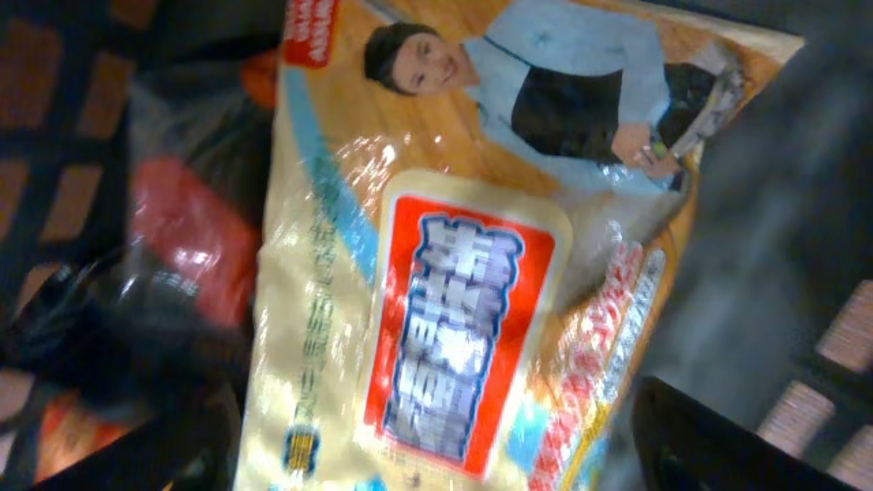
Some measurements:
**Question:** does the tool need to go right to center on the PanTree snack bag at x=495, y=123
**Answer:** Yes.

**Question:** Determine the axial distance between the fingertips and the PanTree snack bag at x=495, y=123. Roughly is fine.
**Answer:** Around 3 centimeters.

